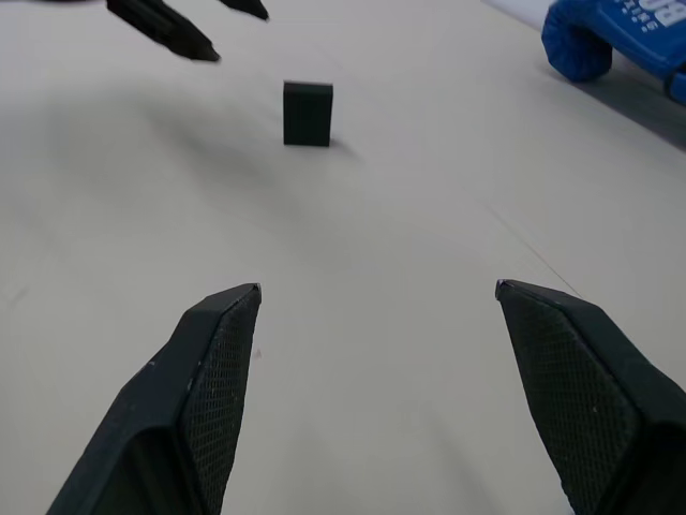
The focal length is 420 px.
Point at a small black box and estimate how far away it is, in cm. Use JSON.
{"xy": [308, 102], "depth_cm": 33.2}
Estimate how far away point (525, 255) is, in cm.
29.8
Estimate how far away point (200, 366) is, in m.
0.065
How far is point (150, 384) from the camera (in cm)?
6.2
